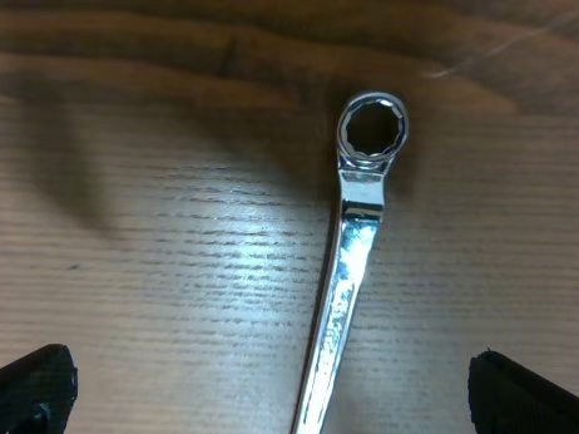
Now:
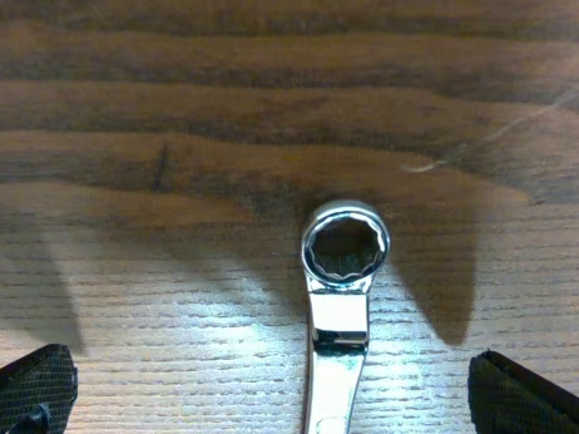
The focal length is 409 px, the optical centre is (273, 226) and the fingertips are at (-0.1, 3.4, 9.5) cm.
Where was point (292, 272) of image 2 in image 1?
[323, 158]
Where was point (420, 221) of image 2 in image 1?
[430, 121]
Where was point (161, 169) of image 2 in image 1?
[228, 58]
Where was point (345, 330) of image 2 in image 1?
[366, 202]
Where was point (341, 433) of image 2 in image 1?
[353, 299]
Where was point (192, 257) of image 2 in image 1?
[243, 139]
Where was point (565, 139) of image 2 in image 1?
[551, 59]
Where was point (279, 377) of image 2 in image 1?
[302, 255]
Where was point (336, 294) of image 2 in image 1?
[360, 171]
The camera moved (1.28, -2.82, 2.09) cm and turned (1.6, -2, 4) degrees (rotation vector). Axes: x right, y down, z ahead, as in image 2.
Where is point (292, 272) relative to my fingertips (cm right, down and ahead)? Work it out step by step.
Same point in image 1: (323, 158)
Lens distortion: small
Corrected for the turn = (323, 158) rotated by (-1.6, 2, -4) degrees = (333, 166)
Disparity in y = 166 − 272 = -106 px
Pixels from centre = 166 − 226 = -60 px
Depth = (focal length × move down − pixels from centre × move ahead) ÷ disparity = (409 × (-2.82) − (-60) × 2.09) ÷ (-106) = (-1153.38 − (-125.4)) ÷ (-106) = -1027.98 ÷ (-106) = 9.7 cm
Right of the camera = (x − centre x) × depth ÷ focal length = (292 − 273) × 9.7 ÷ 409 = 0.5 cm
Down from the camera = (y − centre y) × depth ÷ focal length = (272 − 226) × 9.7 ÷ 409 = 1.1 cm
From the fingertips = (right, down, depth) − fingertips = (0.5, 1.1, 9.7) − (-0.1, 3.4, 9.5) = (0.6, -2.3, 0.2) cm
Between the fingers? no
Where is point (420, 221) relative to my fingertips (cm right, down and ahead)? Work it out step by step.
Same point in image 1: (430, 121)
Lens distortion: small
Corrected for the turn = (430, 121) rotated by (-1.6, 2, -4) degrees = (438, 120)
Disparity in y = 120 − 221 = -101 px
Pixels from centre = 120 − 226 = -106 px
Depth = (focal length × move down − pixels from centre × move ahead) ÷ disparity = (409 × (-2.82) − (-106) × 2.09) ÷ (-101) = (-1153.38 − (-221.54)) ÷ (-101) = -931.84 ÷ (-101) = 9.2 cm
Right of the camera = (x − centre x) × depth ÷ focal length = (420 − 273) × 9.2 ÷ 409 = 3.3 cm
Down from the camera = (y − centre y) × depth ÷ focal length = (221 − 226) × 9.2 ÷ 409 = -0.1 cm
From the fingertips = (right, down, depth) − fingertips = (3.3, -0.1, 9.2) − (-0.1, 3.4, 9.5) = (3.4, -3.5, -0.3) cm
Between the fingers? no
